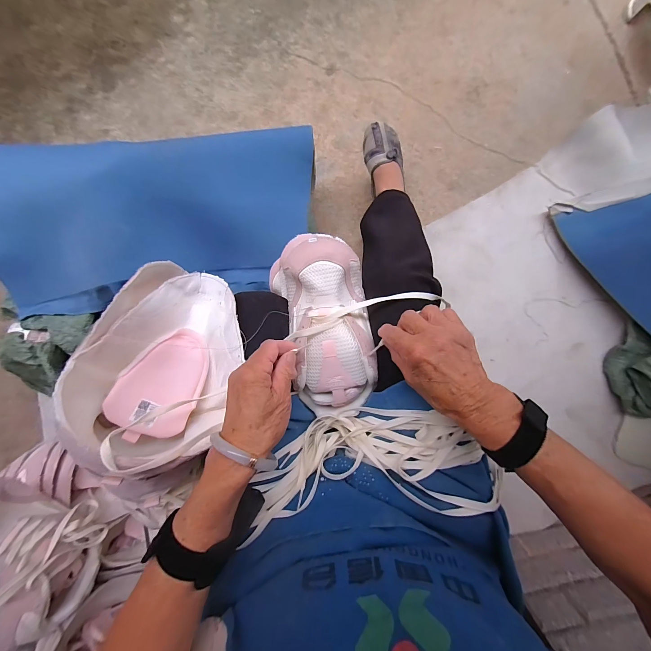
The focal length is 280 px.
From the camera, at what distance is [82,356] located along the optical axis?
272 mm

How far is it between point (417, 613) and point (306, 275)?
31.5cm

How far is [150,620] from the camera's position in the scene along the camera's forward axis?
208 millimetres

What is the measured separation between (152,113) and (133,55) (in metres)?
0.16

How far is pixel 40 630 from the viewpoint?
15.26 inches

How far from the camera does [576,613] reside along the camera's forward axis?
481 mm

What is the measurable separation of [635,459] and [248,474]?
2.941ft

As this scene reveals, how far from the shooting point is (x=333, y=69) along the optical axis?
0.79m

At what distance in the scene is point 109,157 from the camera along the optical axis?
49.8 centimetres

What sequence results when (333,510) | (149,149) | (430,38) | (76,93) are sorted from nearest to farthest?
(333,510) → (149,149) → (430,38) → (76,93)

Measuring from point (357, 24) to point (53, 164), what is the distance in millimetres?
847

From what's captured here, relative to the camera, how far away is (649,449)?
637 mm

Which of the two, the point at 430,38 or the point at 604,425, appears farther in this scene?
the point at 430,38

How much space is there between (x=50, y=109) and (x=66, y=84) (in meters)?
0.15

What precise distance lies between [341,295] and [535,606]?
675mm

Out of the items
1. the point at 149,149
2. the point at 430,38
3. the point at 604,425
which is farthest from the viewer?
the point at 430,38

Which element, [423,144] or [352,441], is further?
[423,144]

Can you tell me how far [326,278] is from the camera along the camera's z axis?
0.34 metres

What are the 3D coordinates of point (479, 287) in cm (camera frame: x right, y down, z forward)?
(38.4, -9.4, 70.2)

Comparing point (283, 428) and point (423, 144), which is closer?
point (283, 428)

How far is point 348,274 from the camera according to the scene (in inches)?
14.00

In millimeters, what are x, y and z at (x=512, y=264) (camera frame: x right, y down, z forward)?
(466, -153, 703)

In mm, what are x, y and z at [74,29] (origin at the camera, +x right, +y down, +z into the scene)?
(-780, -919, 877)
